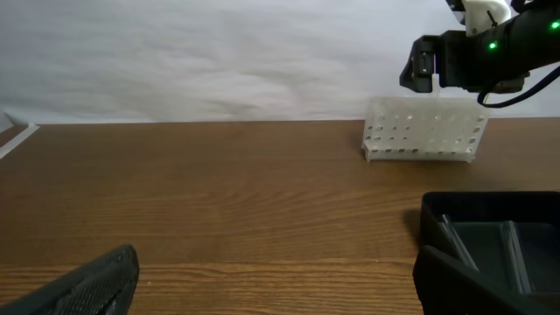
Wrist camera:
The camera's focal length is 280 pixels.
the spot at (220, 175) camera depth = 17.7 inches
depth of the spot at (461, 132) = 17.7 inches
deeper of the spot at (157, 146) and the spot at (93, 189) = the spot at (157, 146)
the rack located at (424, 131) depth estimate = 17.8 inches
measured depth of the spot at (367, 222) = 14.0 inches
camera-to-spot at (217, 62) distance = 22.6 inches
